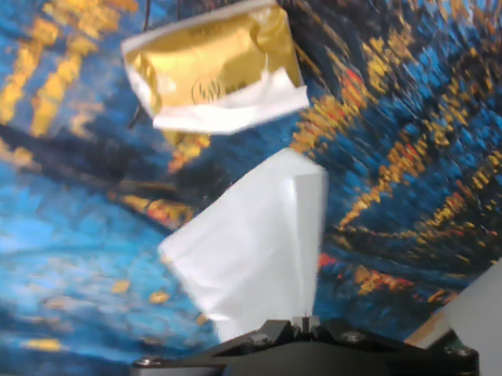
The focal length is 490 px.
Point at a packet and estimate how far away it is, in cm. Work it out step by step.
Pixel: (211, 66)
Opposite edges: (139, 97), (294, 49)
Span in the image = sqrt((294 - 139)^2 + (97 - 49)^2) = 162 px
Real span: about 13.5 cm
Distance from the camera = focal length * real span / span in the image = 490 * 13.5 / 162 = 40.8 cm
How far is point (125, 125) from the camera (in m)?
0.464
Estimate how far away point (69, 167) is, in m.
0.474
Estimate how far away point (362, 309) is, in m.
0.827
